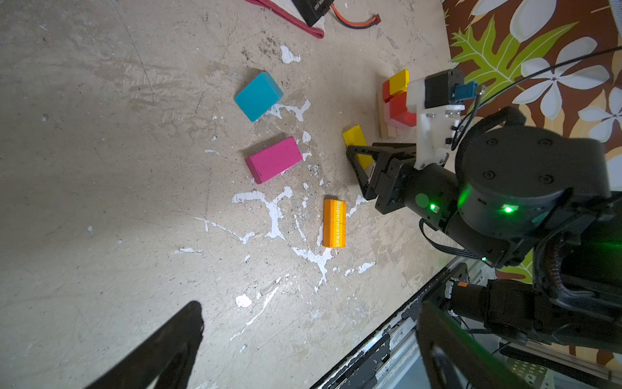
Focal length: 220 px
Tell me the distance from the viewpoint to the spot at pixel (247, 154).
9.3 inches.
Using depth, how far is the spot at pixel (160, 331) from the spot at pixel (193, 191)?
5.8 inches.
How far off is the spot at pixel (381, 210) from whoever took this picture?
10.2 inches.
How far from the camera would you say the spot at pixel (160, 331) is?
2.9 inches.
